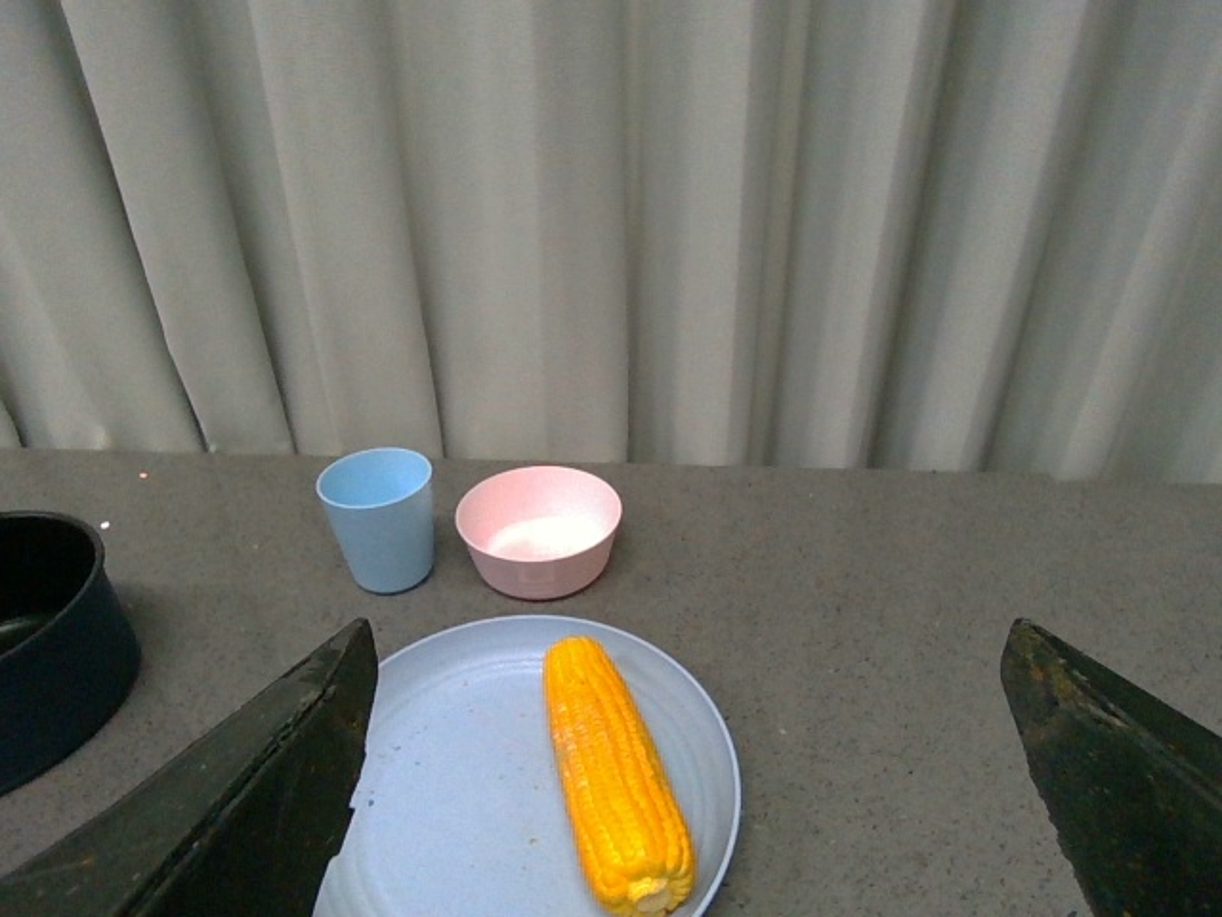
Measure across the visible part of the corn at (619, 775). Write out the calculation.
Actual size ≈ 4.8 cm
Endpoints: (563, 790), (661, 765)
Size in the image = √((661 − 563)² + (790 − 765)²) = 101 px
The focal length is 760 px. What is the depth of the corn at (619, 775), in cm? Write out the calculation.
Depth = focal length × actual size / size in the image = 760 × 4.8 / 101 = 36.1 cm
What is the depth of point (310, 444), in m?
0.72
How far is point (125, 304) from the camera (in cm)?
63.9
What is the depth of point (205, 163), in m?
0.58
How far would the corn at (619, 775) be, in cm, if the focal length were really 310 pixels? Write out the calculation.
Depth = focal length × actual size / size in the image = 310 × 4.8 / 101 = 14.7 cm
